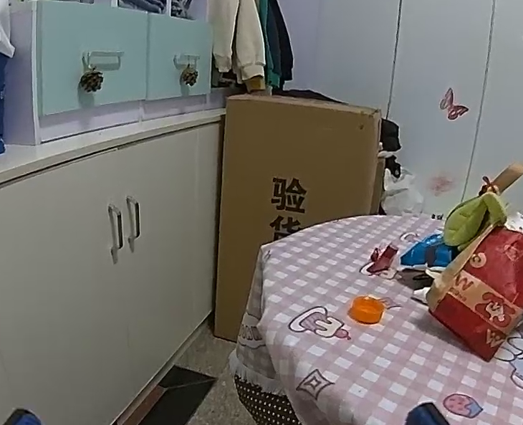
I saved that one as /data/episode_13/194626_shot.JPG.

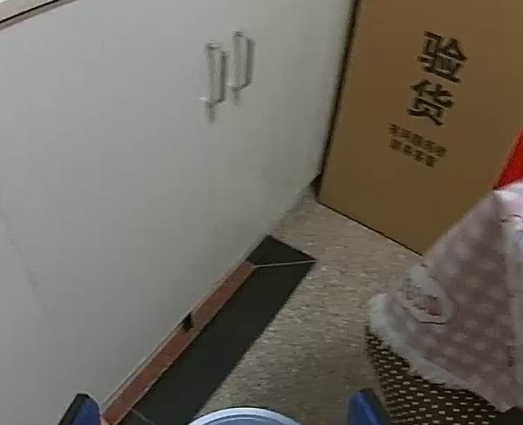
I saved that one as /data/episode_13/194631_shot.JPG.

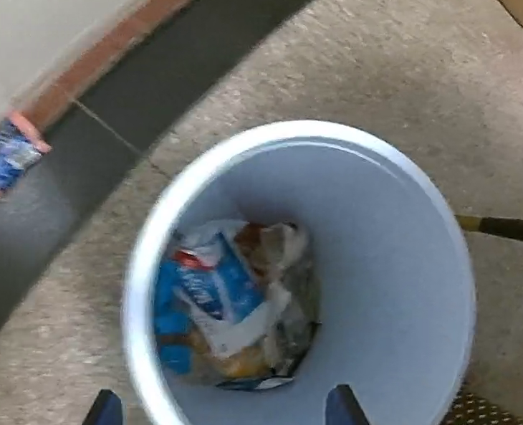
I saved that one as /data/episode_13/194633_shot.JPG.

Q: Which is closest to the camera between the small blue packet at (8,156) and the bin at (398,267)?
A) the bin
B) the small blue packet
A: A
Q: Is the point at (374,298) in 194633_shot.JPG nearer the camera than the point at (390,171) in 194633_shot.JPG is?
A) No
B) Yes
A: A
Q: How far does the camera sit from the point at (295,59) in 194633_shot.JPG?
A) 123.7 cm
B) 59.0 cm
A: B
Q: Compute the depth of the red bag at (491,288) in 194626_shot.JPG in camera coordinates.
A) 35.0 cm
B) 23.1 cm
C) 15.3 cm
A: A
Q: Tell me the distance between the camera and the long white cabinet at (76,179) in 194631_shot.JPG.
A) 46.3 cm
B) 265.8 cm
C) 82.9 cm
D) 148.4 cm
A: A
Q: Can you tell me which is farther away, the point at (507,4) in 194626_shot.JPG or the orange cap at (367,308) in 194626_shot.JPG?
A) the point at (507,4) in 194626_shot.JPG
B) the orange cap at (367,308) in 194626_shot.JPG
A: A
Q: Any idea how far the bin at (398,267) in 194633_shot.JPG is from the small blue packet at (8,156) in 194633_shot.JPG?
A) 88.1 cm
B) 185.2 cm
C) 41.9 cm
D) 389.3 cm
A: C
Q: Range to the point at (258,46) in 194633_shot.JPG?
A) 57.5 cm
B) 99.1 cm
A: A
